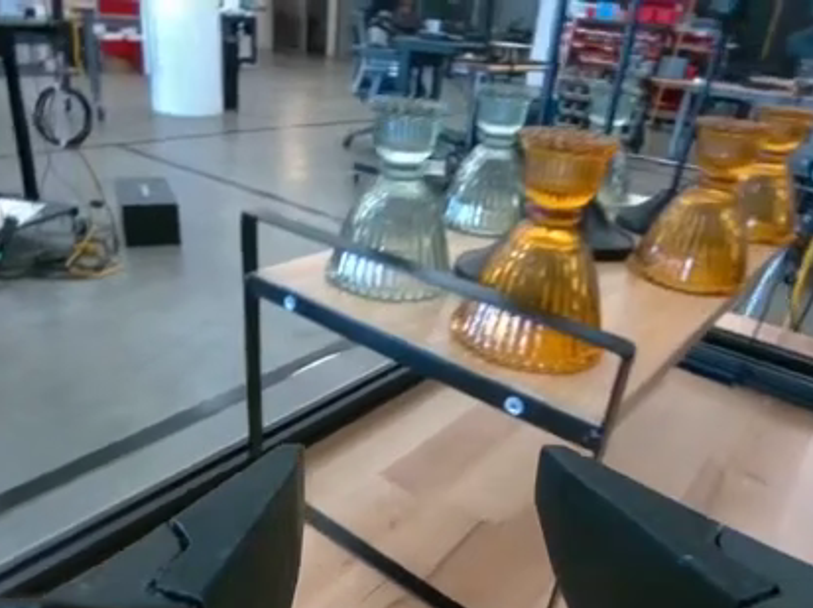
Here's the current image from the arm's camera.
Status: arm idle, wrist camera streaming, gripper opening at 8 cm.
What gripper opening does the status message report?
8 cm
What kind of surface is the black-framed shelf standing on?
A light wooden tabletop
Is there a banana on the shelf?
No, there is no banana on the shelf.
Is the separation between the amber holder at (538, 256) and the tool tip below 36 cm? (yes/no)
yes
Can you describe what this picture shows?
Ribbed amber and clear glass pieces stand on a wooden shelf with a black metal frame, with a gripper's dark fingers in front and a workshop-like room behind.
